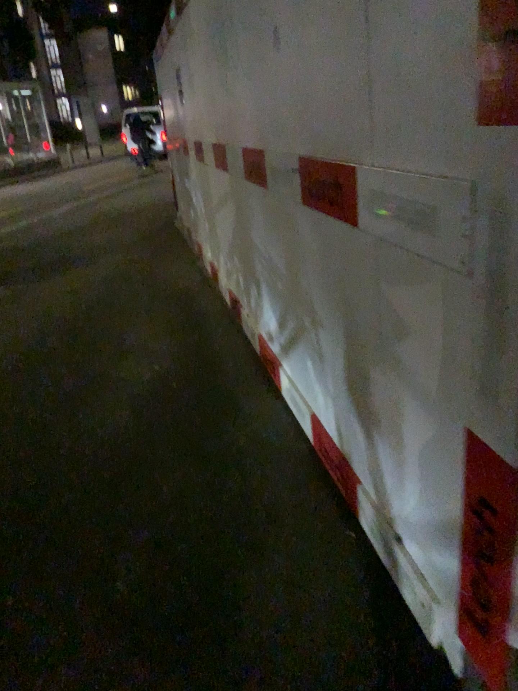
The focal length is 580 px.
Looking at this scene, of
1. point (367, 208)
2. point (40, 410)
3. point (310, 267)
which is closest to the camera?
point (367, 208)

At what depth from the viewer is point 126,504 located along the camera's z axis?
2117mm

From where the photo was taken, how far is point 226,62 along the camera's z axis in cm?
276

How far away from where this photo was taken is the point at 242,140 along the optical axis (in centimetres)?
270

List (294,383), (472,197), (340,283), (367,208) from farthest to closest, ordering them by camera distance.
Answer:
(294,383)
(340,283)
(367,208)
(472,197)

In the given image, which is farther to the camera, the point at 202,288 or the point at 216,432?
the point at 202,288

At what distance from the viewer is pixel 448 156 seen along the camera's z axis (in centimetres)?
96

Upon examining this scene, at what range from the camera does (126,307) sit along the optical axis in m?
4.48

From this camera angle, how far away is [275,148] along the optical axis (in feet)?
6.96

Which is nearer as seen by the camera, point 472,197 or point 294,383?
point 472,197

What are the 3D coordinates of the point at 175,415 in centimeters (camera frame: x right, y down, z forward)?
(-39, 36, 271)

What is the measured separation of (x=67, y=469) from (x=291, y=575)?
1140 millimetres

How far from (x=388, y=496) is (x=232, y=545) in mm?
561

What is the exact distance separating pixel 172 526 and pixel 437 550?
99 centimetres

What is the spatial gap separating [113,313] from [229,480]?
2.53 metres

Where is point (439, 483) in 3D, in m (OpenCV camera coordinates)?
(0.39, 0.31, 1.23)

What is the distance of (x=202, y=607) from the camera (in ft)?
5.37

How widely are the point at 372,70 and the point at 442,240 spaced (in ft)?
1.43

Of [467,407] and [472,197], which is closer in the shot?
[472,197]

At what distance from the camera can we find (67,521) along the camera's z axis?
2.08 metres

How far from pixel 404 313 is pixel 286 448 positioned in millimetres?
1211

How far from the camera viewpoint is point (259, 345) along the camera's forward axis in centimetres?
309

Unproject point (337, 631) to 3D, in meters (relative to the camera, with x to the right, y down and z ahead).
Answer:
(0.20, 0.76, 1.49)
